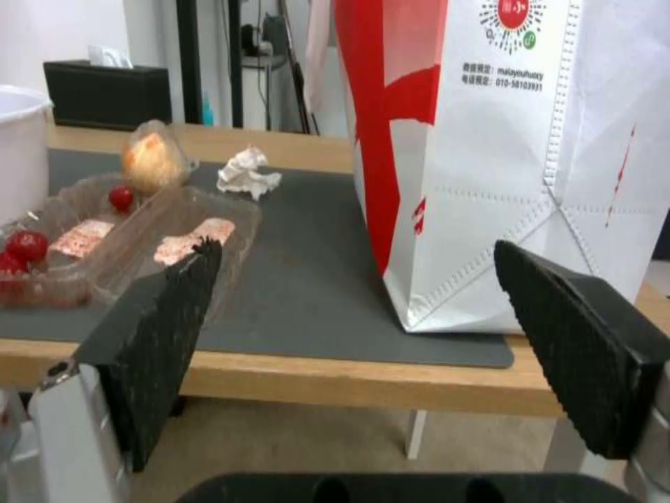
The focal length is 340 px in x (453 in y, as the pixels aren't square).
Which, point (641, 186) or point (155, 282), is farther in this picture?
point (641, 186)

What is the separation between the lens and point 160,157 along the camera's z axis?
0.472 m

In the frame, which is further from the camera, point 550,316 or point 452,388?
point 452,388

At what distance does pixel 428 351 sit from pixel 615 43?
0.670ft

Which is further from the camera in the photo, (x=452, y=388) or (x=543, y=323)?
(x=452, y=388)

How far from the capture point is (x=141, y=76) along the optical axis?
2.399ft

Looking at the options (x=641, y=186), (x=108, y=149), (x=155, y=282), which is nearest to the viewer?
(x=155, y=282)

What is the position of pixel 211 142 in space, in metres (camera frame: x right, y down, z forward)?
(-0.268, -0.176, 0.744)

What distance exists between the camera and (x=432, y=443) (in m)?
1.163

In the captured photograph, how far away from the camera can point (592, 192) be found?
252mm

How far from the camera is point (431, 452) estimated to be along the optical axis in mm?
1140

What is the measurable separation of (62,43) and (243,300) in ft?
2.728

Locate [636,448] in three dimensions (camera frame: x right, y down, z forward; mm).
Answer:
(67, 33, 74)

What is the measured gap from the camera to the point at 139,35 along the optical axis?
84.2cm

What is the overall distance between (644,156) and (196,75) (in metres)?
0.981

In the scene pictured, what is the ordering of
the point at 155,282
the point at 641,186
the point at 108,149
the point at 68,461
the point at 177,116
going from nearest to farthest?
the point at 68,461, the point at 155,282, the point at 641,186, the point at 108,149, the point at 177,116

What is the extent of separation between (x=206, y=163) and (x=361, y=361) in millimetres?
460

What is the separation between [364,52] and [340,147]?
51.4 centimetres

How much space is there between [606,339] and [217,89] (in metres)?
1.505

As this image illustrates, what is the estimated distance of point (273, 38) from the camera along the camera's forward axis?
7.911 feet

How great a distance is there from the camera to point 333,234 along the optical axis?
17.07 inches

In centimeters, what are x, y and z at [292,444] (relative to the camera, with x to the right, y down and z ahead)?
(-13.5, 47.3, 110.0)

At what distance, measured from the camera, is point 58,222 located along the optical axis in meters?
0.363
